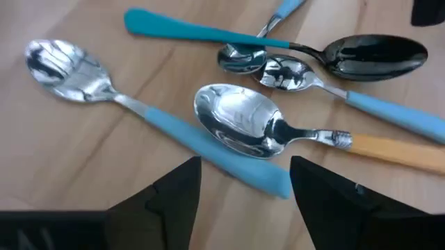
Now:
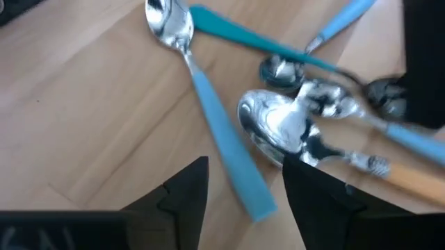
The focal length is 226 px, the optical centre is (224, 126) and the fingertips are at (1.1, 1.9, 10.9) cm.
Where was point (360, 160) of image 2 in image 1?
[324, 137]
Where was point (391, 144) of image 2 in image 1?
[353, 110]
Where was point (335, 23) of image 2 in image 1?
[290, 0]
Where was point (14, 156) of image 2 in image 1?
out of view
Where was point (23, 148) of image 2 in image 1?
out of view
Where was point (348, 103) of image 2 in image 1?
[308, 75]
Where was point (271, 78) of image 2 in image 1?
[231, 65]
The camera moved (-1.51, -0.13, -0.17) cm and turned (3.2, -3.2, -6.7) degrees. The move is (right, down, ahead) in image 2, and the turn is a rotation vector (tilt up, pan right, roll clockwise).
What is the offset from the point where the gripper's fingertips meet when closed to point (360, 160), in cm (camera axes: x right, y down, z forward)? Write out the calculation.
In image 1: (324, 137)
Lens distortion: small
Without the rotation = (324, 137) rotated by (-3.2, 3.2, 6.7) degrees = (337, 163)
Disparity in x = 337 - 360 = -23 px
Pixels from centre = 337 - 224 = 113 px
Depth = (focal length × move right - pixels from centre × move ahead) / disparity = (226 × (-1.51) - 113 × (-0.17)) / (-23) = (-341.26 - (-19.21)) / (-23) = -322.05 / (-23) = 14.0 cm
Right of the camera = (x - centre x) × depth / focal length = (360 - 224) × 14.0 / 226 = 8.4 cm
Down from the camera = (y - centre y) × depth / focal length = (160 - 126) × 14.0 / 226 = 2.1 cm
From the fingertips = (right, down, depth) - fingertips = (8.4, 2.1, 14.0) - (1.1, 1.9, 10.9) = (7.3, 0.2, 3.1) cm
Is that point where the fingertips would close? no
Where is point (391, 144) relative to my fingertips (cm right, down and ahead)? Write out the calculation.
In image 1: (353, 110)
Lens distortion: small
Without the rotation = (353, 110) rotated by (-3.2, 3.2, 6.7) degrees = (370, 139)
Disparity in x = 370 - 391 = -21 px
Pixels from centre = 370 - 224 = 146 px
Depth = (focal length × move right - pixels from centre × move ahead) / disparity = (226 × (-1.51) - 146 × (-0.17)) / (-21) = (-341.26 - (-24.82)) / (-21) = -316.44 / (-21) = 15.1 cm
Right of the camera = (x - centre x) × depth / focal length = (391 - 224) × 15.1 / 226 = 11.2 cm
Down from the camera = (y - centre y) × depth / focal length = (144 - 126) × 15.1 / 226 = 1.2 cm
From the fingertips = (right, down, depth) - fingertips = (11.2, 1.2, 15.1) - (1.1, 1.9, 10.9) = (10.1, -0.7, 4.2) cm
Is that point where the fingertips would close? no
